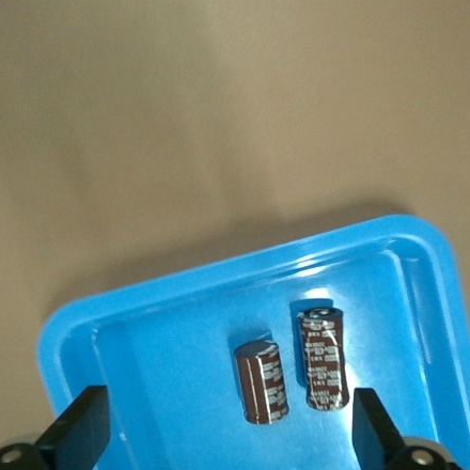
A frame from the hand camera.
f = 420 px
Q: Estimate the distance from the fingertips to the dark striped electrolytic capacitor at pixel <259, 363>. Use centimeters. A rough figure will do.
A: approx. 9 cm
